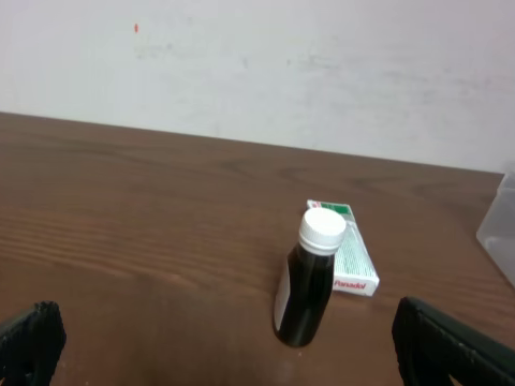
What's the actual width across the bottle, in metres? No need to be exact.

0.03 m.

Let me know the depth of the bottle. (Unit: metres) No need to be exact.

0.25 m.

